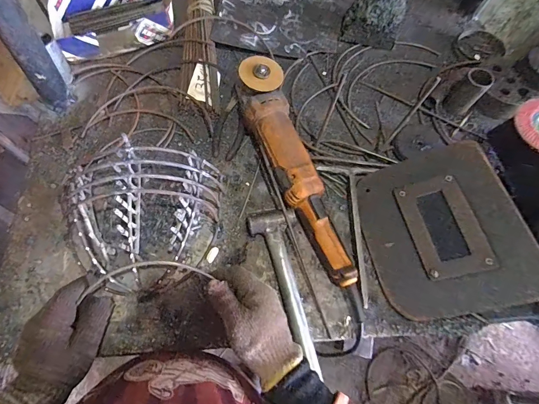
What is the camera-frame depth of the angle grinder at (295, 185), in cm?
52.3
